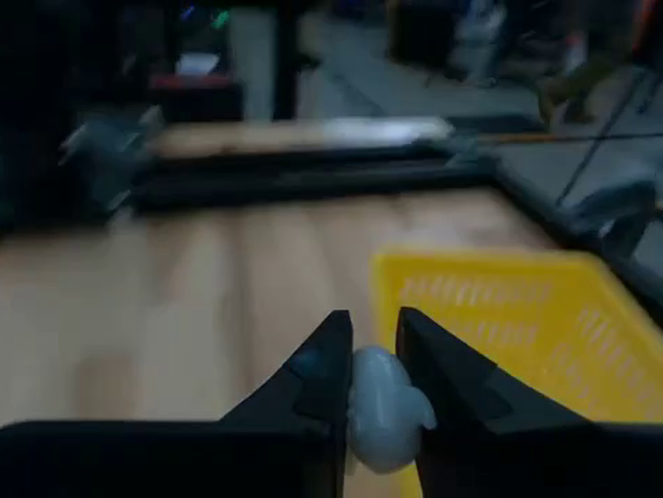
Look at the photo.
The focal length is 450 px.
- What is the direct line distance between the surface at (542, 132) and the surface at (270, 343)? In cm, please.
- 323 centimeters
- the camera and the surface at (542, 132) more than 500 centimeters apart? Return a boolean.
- false
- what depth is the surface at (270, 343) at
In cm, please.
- 24 centimeters
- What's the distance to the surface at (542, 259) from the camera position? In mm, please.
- 226 millimeters
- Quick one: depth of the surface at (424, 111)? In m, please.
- 3.18 meters
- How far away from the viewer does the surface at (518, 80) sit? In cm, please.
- 402 centimeters
